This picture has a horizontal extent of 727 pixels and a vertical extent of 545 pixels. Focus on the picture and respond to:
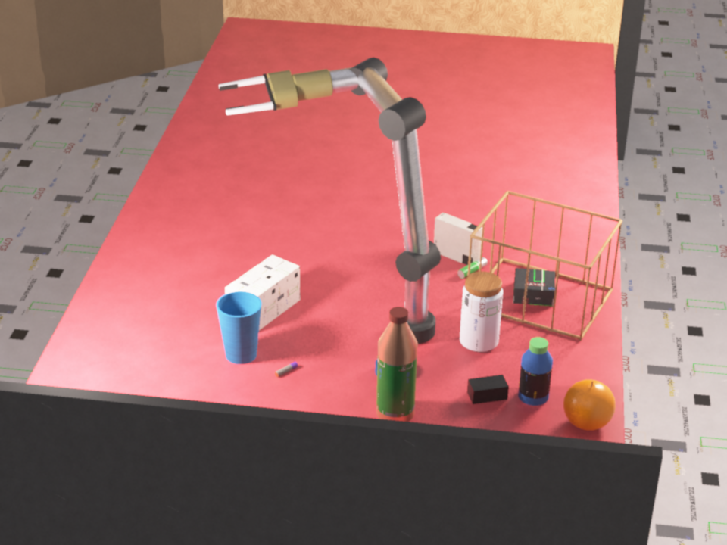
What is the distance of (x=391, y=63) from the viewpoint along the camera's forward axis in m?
3.428

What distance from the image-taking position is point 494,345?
2444 millimetres

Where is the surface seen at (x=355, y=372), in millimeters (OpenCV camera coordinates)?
(-14, 171, 2393)

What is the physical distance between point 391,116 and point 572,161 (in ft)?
2.865

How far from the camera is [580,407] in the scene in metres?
2.230

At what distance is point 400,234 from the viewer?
276.7 cm

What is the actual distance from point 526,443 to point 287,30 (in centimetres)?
199.3

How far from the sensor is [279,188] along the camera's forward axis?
9.545ft

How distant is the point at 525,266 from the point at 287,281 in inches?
18.76

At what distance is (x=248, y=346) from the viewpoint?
93.89 inches

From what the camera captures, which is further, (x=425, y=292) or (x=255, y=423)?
(x=425, y=292)

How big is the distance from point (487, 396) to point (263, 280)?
0.463 metres

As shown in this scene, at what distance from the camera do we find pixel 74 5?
4.598 m

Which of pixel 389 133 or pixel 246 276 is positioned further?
pixel 246 276

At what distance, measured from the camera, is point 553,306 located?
97.18 inches

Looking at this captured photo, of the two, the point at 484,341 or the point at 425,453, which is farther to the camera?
the point at 484,341

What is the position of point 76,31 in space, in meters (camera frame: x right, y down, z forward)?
(-0.958, -0.806, 4.648)
